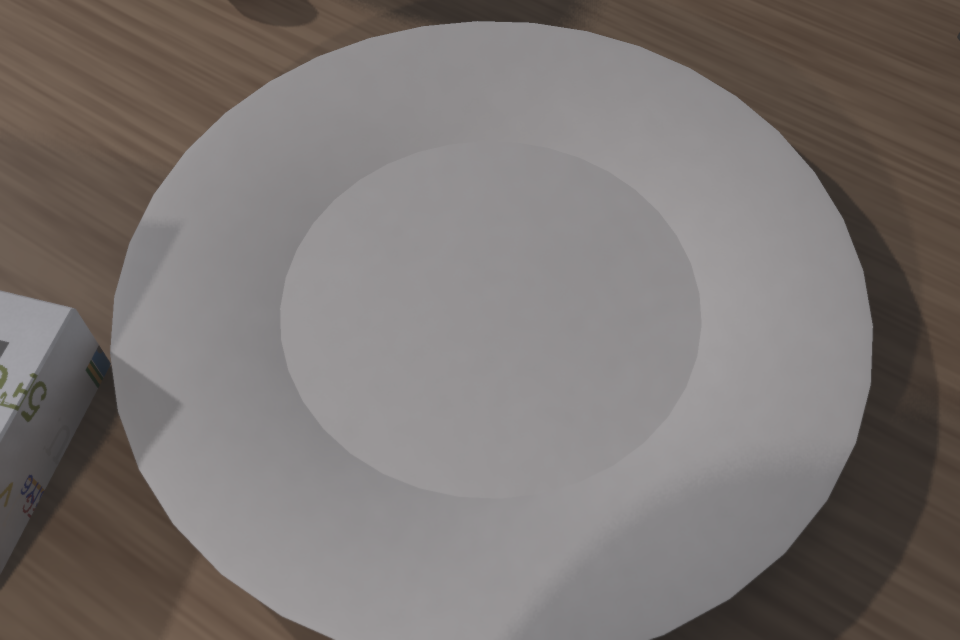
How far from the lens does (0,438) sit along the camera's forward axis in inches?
10.96

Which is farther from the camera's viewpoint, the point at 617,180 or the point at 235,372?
the point at 617,180

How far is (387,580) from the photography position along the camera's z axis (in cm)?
28.0

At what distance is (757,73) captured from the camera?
39.3 centimetres

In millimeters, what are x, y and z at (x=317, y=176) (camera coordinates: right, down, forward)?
(-57, -50, 359)

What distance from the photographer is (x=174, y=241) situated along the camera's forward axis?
33.9 cm

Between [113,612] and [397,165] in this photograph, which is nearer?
[113,612]

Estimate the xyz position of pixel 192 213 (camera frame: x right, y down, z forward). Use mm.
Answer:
(-96, -36, 345)

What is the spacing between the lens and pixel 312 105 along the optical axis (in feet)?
1.215

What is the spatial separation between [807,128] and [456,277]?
0.476 feet

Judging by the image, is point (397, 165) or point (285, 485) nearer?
point (285, 485)

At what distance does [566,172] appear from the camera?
0.364 meters

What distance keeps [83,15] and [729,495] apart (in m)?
0.312

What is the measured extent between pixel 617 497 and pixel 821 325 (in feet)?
0.283

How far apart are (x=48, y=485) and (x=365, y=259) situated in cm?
12.0

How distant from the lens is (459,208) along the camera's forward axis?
356 mm

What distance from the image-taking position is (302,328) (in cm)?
33.1
